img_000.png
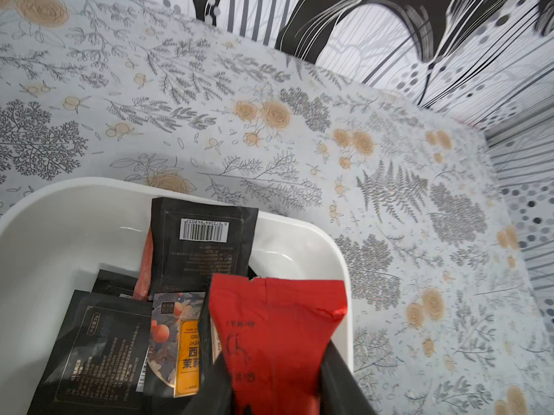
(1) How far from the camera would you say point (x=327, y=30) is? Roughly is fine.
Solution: Maybe 340 mm.
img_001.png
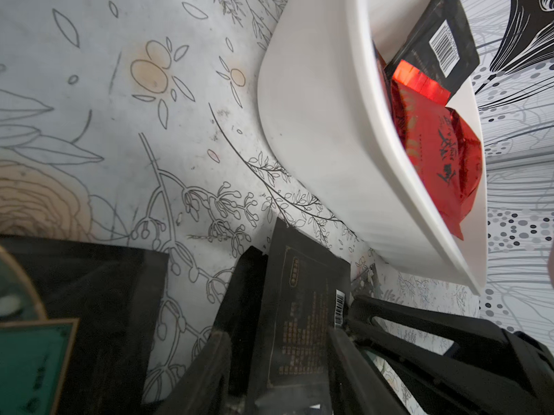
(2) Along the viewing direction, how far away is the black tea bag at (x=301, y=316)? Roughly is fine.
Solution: I'd say 119 mm.
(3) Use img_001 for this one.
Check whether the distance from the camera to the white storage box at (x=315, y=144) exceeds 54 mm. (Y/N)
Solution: Y
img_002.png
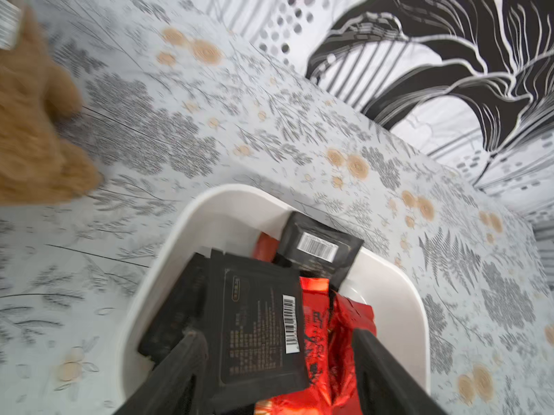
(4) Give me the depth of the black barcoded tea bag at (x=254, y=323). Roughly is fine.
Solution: It's 154 mm away.
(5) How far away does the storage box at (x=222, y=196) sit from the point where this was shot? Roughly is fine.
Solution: Estimated at 186 mm.
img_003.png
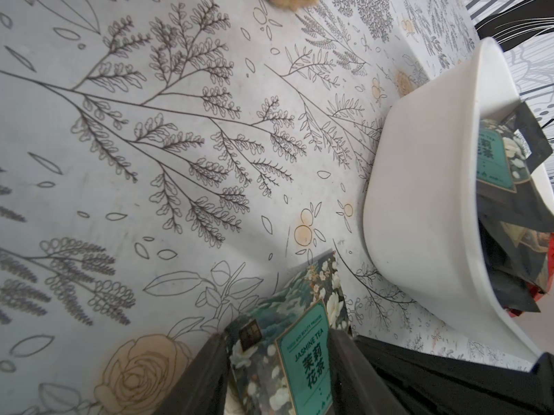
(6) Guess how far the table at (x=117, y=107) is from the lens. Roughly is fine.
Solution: 84 mm.
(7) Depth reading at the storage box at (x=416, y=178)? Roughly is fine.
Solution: 126 mm.
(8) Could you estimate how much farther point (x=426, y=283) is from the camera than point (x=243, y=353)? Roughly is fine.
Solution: About 32 mm further away.
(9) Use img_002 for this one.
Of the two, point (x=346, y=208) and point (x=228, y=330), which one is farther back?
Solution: I think point (x=346, y=208).
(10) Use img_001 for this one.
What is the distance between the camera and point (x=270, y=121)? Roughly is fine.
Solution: Point (x=270, y=121) sits about 109 mm away.
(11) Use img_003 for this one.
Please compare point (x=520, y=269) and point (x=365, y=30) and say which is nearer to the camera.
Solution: It's point (x=520, y=269).
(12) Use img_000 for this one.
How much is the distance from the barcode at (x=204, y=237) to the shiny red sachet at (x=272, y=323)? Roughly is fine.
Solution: Straight line: 117 mm.
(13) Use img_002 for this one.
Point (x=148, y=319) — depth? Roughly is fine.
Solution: 158 mm.
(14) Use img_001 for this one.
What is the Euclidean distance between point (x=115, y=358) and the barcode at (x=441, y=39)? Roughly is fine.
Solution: ~248 mm
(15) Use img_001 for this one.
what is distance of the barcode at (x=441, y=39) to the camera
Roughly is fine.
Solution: 169 mm from the camera.
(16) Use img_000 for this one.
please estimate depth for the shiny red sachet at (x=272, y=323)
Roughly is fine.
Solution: Roughly 77 mm.
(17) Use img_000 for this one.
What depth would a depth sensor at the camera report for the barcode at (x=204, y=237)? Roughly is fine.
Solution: Close to 180 mm.
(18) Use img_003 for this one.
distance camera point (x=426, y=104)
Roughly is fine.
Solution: Maybe 148 mm.
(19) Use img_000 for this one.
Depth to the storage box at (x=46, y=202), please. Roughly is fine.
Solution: Roughly 143 mm from the viewpoint.
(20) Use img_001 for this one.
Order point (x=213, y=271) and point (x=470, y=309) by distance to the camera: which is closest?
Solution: Point (x=213, y=271) is closer.
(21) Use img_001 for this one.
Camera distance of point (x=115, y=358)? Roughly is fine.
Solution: Around 71 mm.
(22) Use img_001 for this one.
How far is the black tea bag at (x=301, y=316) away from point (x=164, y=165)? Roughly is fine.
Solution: Roughly 92 mm.
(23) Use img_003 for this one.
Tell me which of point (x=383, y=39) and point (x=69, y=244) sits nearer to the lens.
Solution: point (x=69, y=244)
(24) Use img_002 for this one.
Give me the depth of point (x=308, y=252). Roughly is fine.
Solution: Estimated at 209 mm.
